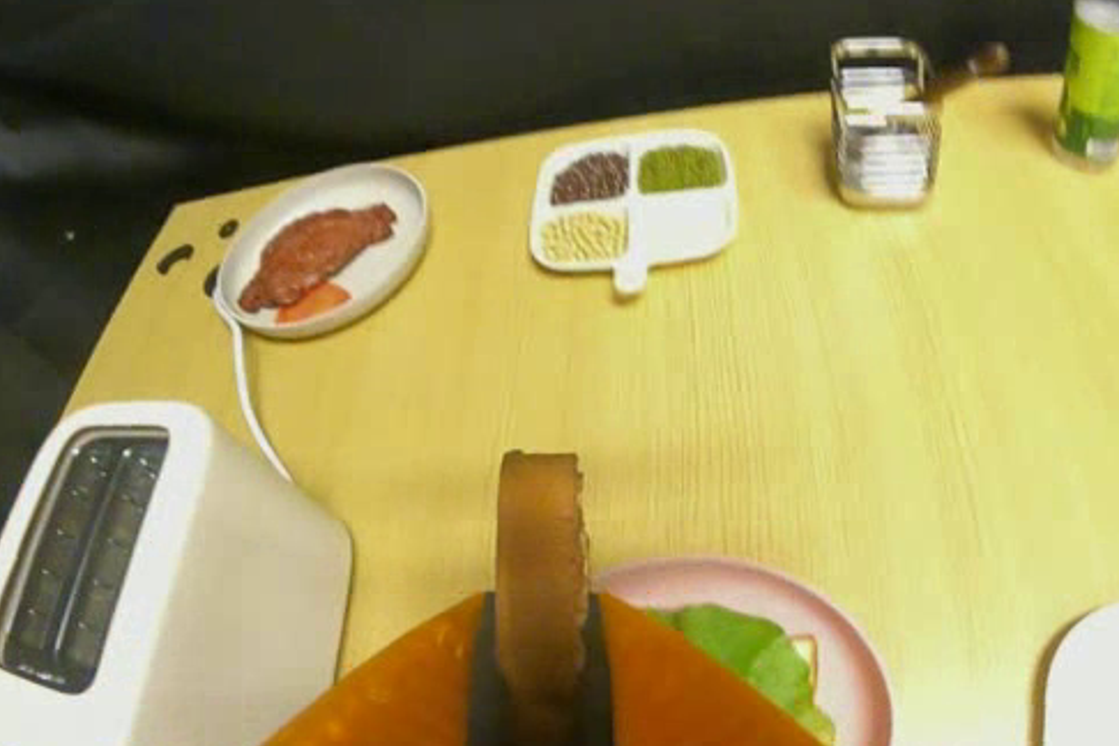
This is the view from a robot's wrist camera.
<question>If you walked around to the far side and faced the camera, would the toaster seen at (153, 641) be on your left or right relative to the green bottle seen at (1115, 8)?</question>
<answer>Right</answer>
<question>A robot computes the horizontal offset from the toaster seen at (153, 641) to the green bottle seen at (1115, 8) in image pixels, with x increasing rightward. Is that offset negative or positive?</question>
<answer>Positive</answer>
